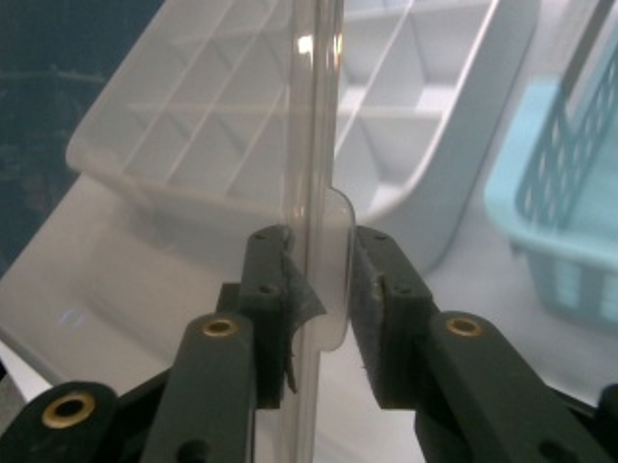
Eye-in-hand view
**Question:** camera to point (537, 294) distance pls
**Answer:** 19.1 cm, roughly.

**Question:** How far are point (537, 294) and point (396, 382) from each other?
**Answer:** Around 13.9 cm.

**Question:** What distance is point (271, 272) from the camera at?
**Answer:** Roughly 8.6 cm from the viewpoint.

